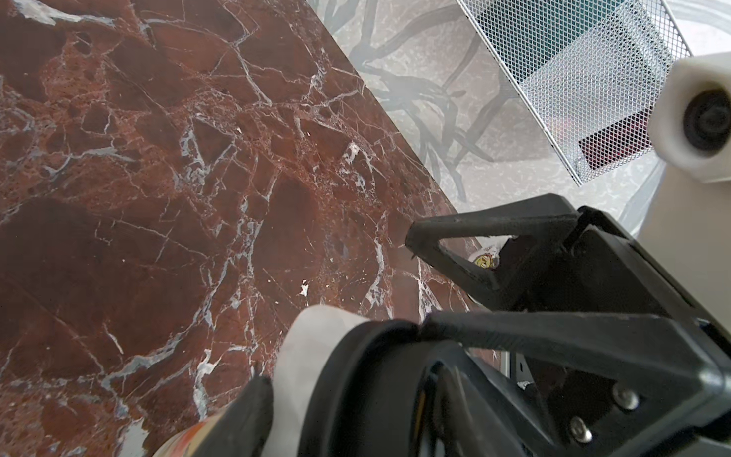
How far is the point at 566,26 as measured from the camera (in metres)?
0.458

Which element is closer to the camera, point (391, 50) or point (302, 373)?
point (302, 373)

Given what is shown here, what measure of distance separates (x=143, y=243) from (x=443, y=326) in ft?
0.705

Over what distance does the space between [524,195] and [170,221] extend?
2.103ft

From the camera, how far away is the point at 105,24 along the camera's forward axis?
0.271 meters

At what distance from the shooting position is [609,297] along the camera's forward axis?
0.141 m

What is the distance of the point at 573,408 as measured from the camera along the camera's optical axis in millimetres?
130

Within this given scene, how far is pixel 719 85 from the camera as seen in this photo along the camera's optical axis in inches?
4.12

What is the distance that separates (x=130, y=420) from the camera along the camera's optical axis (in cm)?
19.2

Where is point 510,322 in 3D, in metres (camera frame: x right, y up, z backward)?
(0.048, -0.029, -0.115)

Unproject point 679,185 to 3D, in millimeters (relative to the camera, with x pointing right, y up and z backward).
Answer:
(119, 16, -130)

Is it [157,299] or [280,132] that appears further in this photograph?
[280,132]

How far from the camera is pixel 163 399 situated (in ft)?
0.677

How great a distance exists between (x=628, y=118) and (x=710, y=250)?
0.471 meters

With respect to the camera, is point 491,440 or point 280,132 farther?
point 280,132

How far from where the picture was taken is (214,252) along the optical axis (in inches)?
10.48

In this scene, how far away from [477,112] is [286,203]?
45.9cm

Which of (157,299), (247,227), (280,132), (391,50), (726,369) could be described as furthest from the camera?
(391,50)

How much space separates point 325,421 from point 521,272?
0.441 ft

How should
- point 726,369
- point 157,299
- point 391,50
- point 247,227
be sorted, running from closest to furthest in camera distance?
point 726,369 → point 157,299 → point 247,227 → point 391,50

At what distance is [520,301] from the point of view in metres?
0.188

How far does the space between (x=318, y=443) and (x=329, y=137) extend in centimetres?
40.8

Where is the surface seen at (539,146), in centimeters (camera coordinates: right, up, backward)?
(32.6, 14.5, -63.1)
